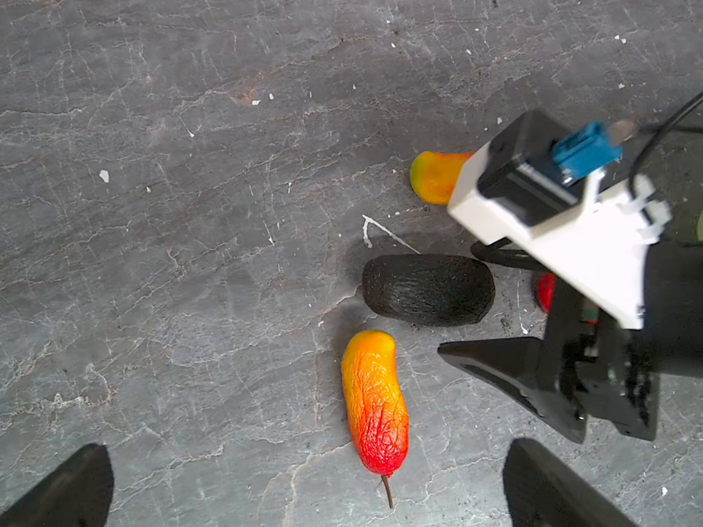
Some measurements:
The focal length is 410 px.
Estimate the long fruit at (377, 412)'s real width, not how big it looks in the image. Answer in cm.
3.6
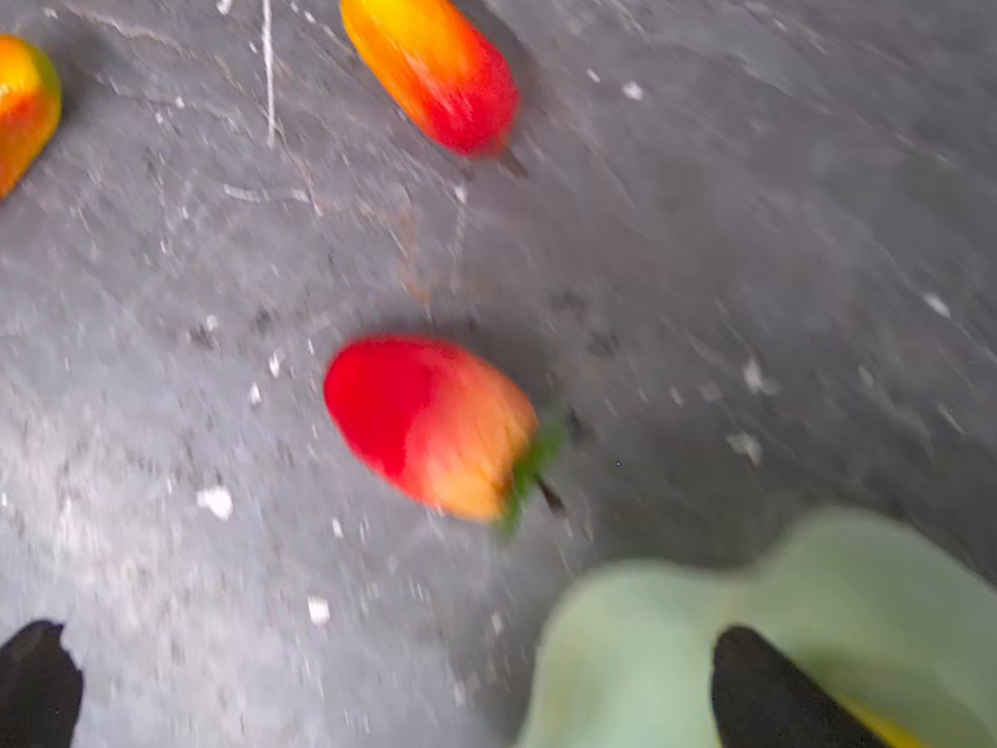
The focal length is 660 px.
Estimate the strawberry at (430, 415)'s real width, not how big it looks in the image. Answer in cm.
4.4
